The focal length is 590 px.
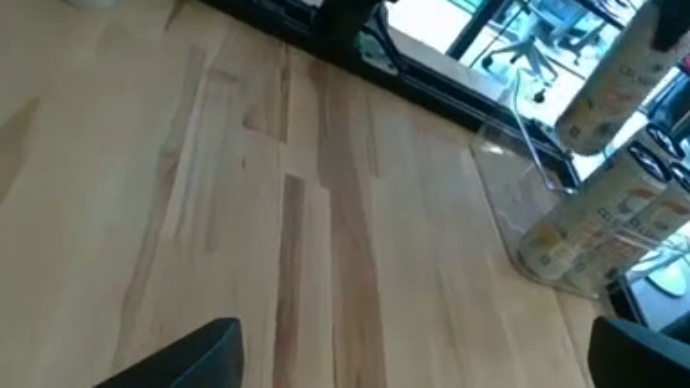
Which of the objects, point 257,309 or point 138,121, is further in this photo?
point 138,121

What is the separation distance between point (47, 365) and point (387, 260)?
281 mm

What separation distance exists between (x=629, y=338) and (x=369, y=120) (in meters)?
0.58

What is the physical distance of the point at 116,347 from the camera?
13.17 inches

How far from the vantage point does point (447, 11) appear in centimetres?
338.1

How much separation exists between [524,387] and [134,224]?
339 millimetres

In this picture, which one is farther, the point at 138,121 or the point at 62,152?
the point at 138,121

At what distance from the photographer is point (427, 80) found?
0.78 m

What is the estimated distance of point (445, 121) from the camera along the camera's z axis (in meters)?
0.76

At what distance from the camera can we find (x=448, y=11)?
3378 millimetres

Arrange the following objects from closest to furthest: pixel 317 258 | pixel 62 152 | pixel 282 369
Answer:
pixel 282 369 → pixel 62 152 → pixel 317 258

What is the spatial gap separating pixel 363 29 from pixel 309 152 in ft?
0.78

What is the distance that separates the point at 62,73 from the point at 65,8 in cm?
8.8

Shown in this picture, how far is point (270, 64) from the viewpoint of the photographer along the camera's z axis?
633mm

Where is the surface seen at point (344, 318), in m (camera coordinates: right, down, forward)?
(0.000, 0.094, 0.436)

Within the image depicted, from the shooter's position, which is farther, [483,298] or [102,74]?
[483,298]

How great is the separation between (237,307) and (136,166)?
5.22 inches

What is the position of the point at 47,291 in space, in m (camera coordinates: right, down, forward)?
(-0.169, 0.056, 0.338)

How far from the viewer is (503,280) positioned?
0.58 metres

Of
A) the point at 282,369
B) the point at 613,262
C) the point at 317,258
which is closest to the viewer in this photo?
the point at 282,369

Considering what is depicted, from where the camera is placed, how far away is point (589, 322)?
23.90 inches

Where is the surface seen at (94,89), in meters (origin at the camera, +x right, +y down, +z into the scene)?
(-0.194, -0.081, 0.472)

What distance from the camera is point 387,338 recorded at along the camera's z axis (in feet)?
1.46
